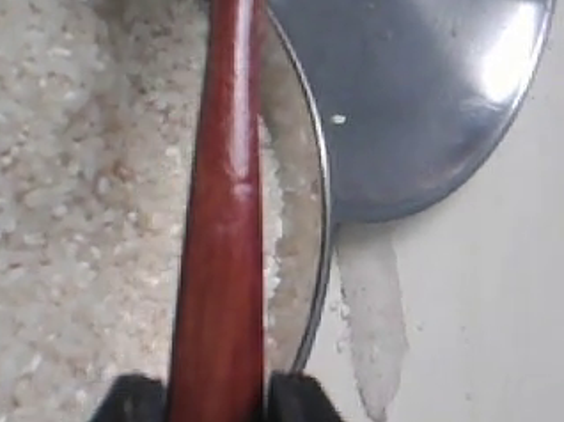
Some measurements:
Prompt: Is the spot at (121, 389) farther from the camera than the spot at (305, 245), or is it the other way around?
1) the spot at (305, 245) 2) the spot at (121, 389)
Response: 1

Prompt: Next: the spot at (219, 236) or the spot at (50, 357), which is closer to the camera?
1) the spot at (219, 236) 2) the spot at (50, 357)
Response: 1

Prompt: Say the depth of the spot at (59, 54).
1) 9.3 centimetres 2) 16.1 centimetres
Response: 2

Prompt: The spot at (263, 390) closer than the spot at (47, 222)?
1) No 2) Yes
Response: 2

